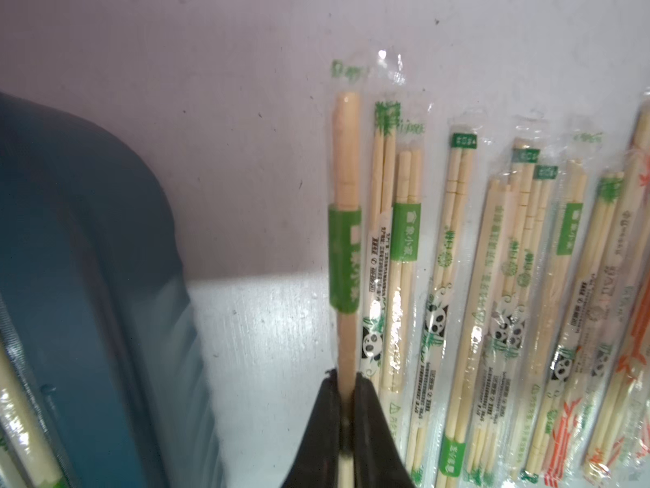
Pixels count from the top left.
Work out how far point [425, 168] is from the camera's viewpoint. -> Approx. 12.4cm
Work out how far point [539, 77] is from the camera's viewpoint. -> Approx. 11.8cm
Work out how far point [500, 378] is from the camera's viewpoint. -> Approx. 15.7cm
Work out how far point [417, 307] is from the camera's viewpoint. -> Approx. 14.4cm
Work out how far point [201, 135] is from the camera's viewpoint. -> Approx. 11.4cm
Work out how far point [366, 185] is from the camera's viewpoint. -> Approx. 12.5cm
